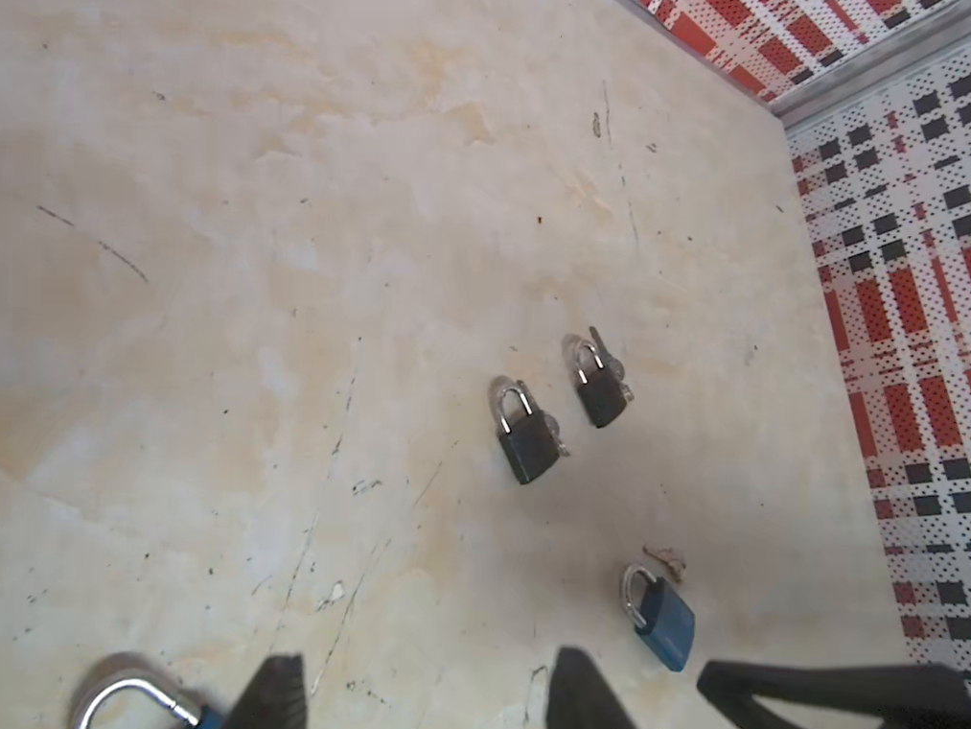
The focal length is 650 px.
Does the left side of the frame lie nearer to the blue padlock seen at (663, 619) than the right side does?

No

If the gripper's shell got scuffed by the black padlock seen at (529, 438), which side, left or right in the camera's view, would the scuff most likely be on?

Right

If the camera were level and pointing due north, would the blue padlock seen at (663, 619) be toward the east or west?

East

